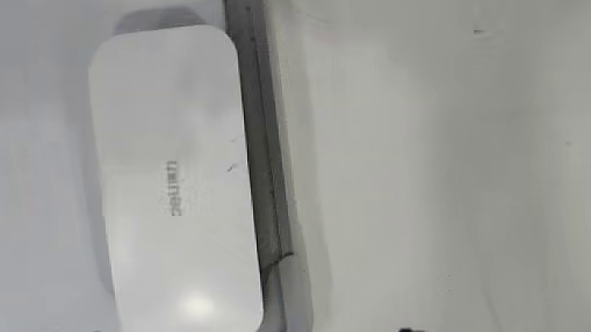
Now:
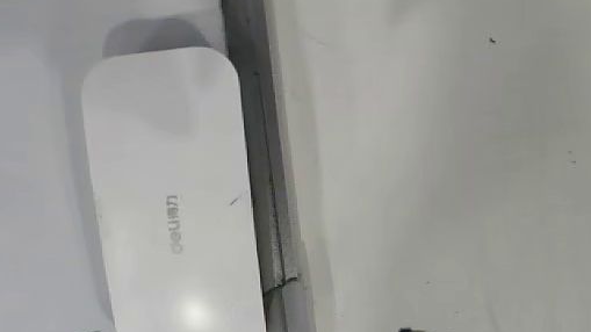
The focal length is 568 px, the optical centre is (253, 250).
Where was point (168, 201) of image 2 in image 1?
[168, 167]
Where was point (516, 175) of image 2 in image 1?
[506, 157]
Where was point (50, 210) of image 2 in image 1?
[55, 188]
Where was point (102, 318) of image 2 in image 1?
[102, 293]
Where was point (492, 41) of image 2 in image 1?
[475, 31]
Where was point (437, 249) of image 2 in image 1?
[431, 229]
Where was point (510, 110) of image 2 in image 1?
[498, 94]
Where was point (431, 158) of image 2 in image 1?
[423, 140]
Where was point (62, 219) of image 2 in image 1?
[66, 197]
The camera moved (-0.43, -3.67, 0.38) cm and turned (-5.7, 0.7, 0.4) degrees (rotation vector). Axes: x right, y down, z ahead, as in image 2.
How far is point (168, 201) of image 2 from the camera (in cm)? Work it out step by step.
Same point in image 1: (168, 167)
Lens distortion: small
With the camera's turn undone = (168, 167) rotated by (5.7, -0.7, -0.4) degrees = (158, 109)
Shift in y = 109 − 201 = -92 px
Pixels from centre = 109 − 250 = -141 px
Depth = (focal length × move down − pixels from centre × move ahead) / shift = (568 × (-3.67) − (-141) × 0.38) / (-92) = (-2084.56 − (-53.58)) / (-92) = -2030.98 / (-92) = 22.1 cm
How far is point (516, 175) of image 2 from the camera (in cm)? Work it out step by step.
Same point in image 1: (506, 157)
Lens distortion: small
With the camera's turn undone = (506, 157) rotated by (5.7, -0.7, -0.4) degrees = (502, 97)
Shift in y = 97 − 175 = -78 px
Pixels from centre = 97 − 250 = -153 px
Depth = (focal length × move down − pixels from centre × move ahead) / shift = (568 × (-3.67) − (-153) × 0.38) / (-78) = (-2084.56 − (-58.14)) / (-78) = -2026.42 / (-78) = 26.0 cm
